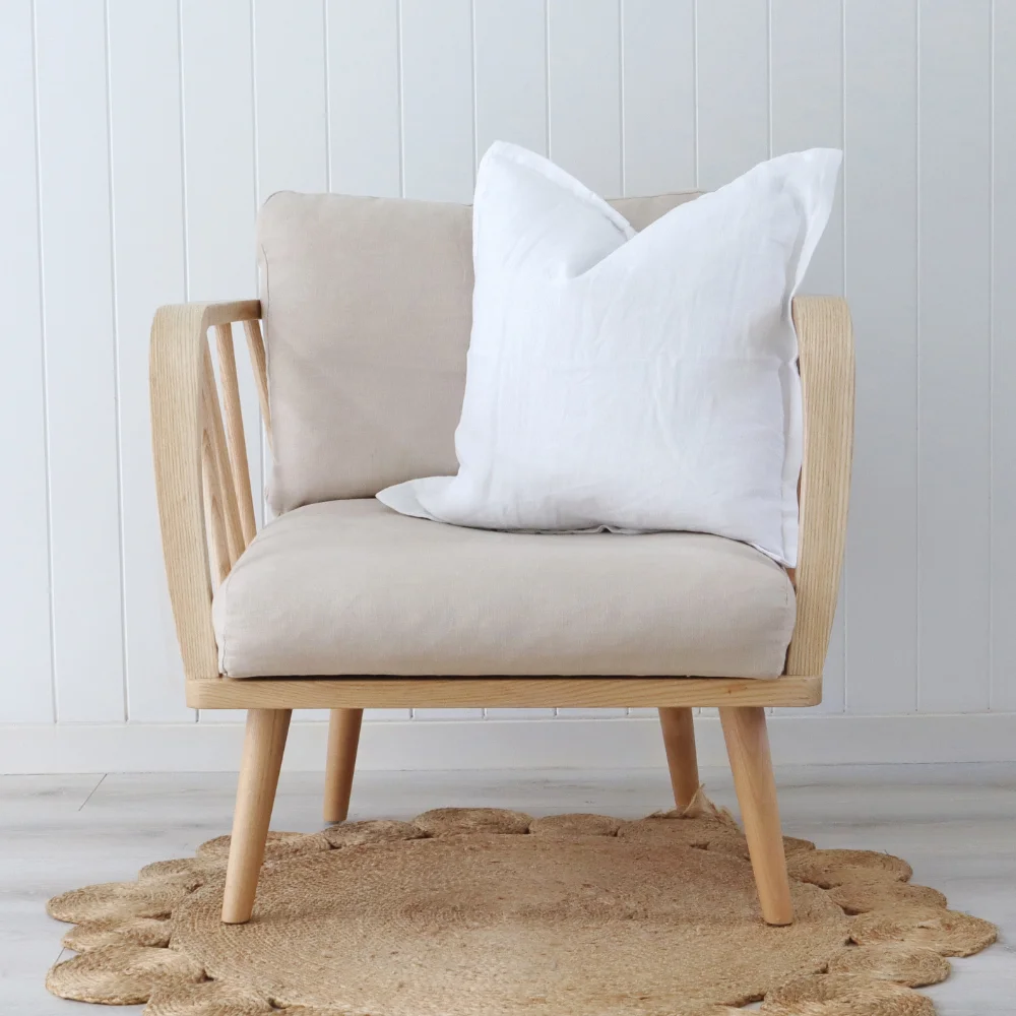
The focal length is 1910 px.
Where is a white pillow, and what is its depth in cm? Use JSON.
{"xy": [634, 357], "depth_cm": 199.2}
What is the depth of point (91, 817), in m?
2.436
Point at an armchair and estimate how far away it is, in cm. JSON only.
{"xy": [272, 693], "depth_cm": 185.3}
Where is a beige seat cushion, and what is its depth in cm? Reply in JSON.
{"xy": [494, 600], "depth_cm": 182.3}
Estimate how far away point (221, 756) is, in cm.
267.1
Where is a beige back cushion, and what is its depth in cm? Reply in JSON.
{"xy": [371, 338], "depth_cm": 226.1}
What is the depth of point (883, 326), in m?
2.646
